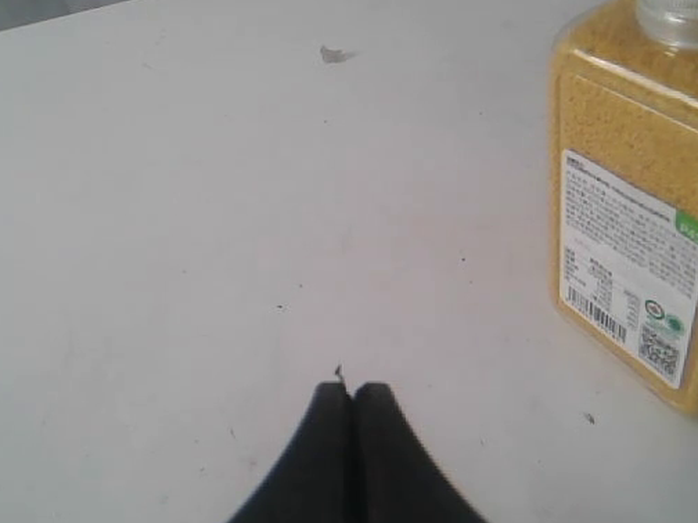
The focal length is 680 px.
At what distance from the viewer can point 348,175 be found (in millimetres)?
397

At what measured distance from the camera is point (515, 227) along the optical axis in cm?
33.7

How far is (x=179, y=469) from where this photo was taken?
0.906ft

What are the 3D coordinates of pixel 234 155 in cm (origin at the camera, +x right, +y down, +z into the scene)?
(-7.4, -6.8, 43.8)

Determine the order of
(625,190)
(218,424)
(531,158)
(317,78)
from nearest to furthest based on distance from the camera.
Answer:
1. (625,190)
2. (218,424)
3. (531,158)
4. (317,78)

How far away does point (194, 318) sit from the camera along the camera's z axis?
0.337m

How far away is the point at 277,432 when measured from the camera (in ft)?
0.915

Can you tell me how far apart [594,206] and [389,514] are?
177 mm

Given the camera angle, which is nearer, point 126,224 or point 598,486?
point 598,486

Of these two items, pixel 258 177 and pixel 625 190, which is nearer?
pixel 625 190

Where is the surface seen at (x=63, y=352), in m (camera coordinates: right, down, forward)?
(-0.141, 0.045, 0.338)

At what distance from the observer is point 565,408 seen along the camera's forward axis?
0.260 meters

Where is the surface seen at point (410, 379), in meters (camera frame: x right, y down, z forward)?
(0.026, 0.049, 0.284)

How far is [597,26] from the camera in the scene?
0.652 ft

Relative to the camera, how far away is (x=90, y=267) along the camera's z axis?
383 millimetres

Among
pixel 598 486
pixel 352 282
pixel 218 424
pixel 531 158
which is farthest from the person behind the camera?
pixel 531 158

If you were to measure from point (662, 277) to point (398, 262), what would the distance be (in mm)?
141

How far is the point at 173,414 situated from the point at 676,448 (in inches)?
7.76

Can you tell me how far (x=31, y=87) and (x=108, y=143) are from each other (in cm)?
15.5

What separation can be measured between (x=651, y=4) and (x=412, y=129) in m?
0.245

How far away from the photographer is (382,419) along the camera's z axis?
0.101m

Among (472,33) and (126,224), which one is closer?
(126,224)

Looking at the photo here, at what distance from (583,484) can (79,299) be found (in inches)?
10.38
